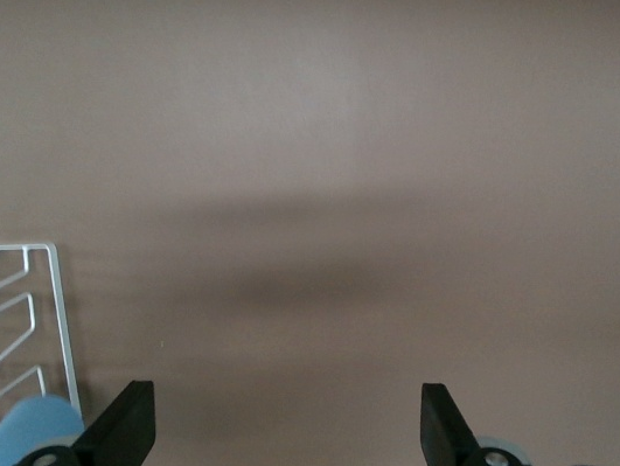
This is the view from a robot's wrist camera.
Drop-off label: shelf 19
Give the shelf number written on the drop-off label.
Shelf 19

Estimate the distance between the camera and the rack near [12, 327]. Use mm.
519mm.

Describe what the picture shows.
A mostly bare brownish-grey surface with soft shadows, a white wire rack at the left edge, and two black gripper fingers at the bottom.

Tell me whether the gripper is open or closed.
It is open.

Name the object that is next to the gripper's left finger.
A white wire rack is next to the gripper's left finger.

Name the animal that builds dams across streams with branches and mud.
The beaver

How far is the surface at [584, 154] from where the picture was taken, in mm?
493mm.

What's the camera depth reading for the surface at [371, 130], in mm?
482mm.

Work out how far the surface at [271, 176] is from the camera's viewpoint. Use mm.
491mm.

